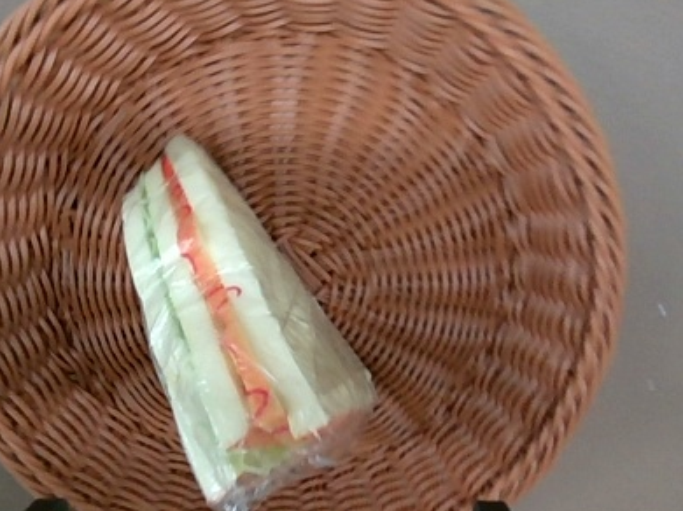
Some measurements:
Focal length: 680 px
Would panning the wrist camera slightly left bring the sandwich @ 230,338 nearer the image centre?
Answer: Yes.
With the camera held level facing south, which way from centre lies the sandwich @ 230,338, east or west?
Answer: East.
